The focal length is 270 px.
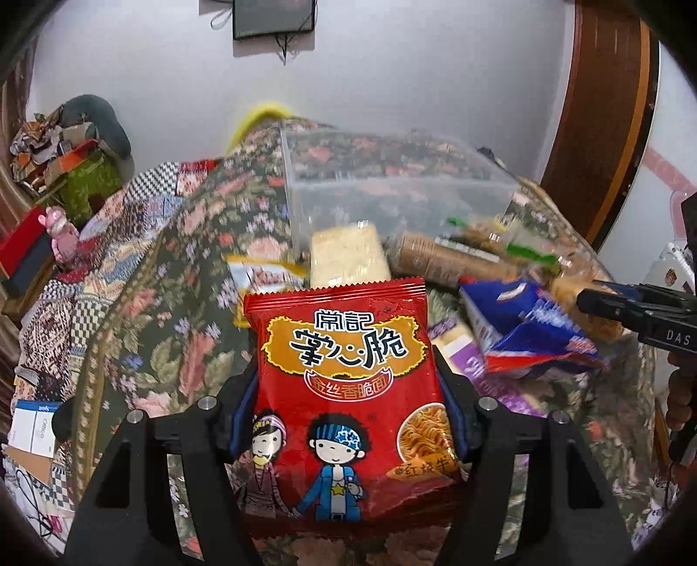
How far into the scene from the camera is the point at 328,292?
4.62 inches

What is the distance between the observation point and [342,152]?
32.9cm

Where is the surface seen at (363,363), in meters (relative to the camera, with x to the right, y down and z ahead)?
(0.005, 0.030, 0.094)

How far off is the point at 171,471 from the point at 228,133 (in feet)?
5.038

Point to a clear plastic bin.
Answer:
(384, 183)

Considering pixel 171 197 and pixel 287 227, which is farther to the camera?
pixel 171 197

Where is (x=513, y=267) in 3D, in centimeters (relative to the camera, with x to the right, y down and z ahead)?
(14.3, -1.2, 20.1)

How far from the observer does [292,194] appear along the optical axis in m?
0.195

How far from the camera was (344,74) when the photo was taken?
3.643 ft

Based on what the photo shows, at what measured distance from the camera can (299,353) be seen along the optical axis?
0.308ft

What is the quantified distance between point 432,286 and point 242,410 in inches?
7.44

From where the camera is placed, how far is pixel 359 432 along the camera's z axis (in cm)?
7.3

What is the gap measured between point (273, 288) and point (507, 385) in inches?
6.79

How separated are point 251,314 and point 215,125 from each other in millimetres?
1505

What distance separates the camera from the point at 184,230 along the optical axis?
33.2 cm

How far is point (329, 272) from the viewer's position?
0.190 m

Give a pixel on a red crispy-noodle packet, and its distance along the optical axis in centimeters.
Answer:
(348, 392), 8.5 centimeters

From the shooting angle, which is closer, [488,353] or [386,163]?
[488,353]

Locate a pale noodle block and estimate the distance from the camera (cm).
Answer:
(348, 257), 19.9 cm

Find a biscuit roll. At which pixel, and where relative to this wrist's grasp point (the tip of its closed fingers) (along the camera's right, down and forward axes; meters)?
(440, 257), offset (0.074, -0.054, 0.077)

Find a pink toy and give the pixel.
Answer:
(60, 230)

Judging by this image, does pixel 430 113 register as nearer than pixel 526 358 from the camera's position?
No
